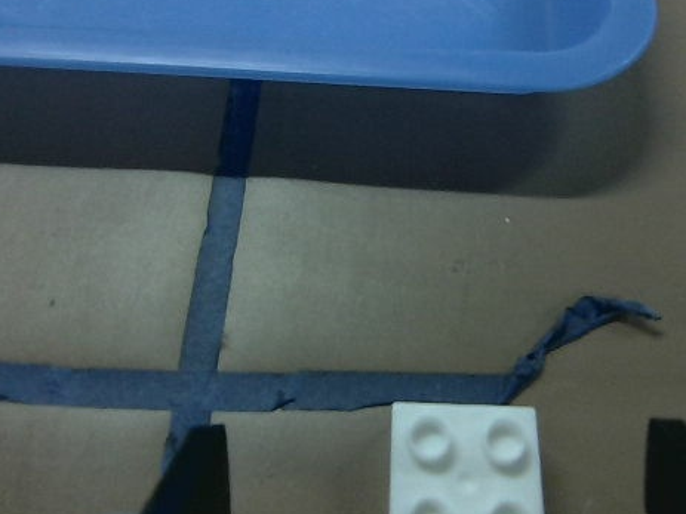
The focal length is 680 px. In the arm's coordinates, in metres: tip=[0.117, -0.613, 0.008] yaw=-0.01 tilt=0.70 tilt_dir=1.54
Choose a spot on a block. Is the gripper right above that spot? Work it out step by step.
Block: at (463, 461)
Spot straight below the gripper: (434, 443)
Offset right in the picture ≈ 0.005 m
Offset up in the picture ≈ -0.007 m
Picture right, in the arm's axes = (cos(yaw), sin(yaw)) = (cos(-0.01), sin(-0.01)) = (1.000, -0.010)
Picture up, in the arm's axes = (-sin(yaw), cos(yaw)) = (0.010, 1.000)
Move = offset right × picture right + offset up × picture up = 0.005 × (1.000, -0.010) + (-0.007) × (0.010, 1.000) = (0.005, -0.007) m
Target = tip + move = (0.117, -0.613) + (0.005, -0.007) = (0.122, -0.620) m
Distance to move = √(0.005² + (-0.007)²) = 0.009 m
Lined up (within 0.02 m)? 0.009 < 0.02, so yes
